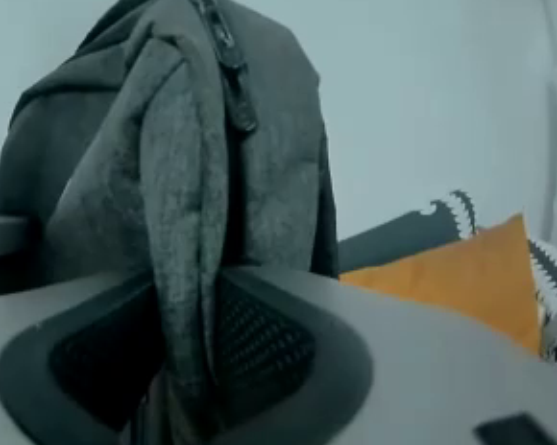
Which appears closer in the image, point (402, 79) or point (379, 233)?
point (402, 79)

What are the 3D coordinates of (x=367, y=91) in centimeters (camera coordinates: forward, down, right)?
(56.0, -24.9, 19.2)

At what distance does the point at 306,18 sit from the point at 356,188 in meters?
0.361

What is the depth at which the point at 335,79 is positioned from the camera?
0.532 metres

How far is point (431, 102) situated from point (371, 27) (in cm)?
21.7

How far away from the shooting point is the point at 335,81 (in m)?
0.533

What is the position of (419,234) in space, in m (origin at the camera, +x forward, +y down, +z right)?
(0.666, 0.038, 0.306)

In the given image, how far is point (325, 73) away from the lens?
0.522m

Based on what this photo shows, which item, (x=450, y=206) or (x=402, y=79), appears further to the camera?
(x=450, y=206)

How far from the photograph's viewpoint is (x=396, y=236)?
66.9 cm

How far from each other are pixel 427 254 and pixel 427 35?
17.47 inches

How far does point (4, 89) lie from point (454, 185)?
1.038 m

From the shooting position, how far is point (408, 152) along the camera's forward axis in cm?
64.2

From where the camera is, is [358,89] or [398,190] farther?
[398,190]

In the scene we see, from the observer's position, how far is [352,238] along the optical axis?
67.2 cm

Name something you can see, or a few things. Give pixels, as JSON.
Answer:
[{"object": "backpack", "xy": [166, 142]}]

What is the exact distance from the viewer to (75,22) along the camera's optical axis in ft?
1.148

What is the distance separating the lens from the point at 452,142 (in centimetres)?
67.0
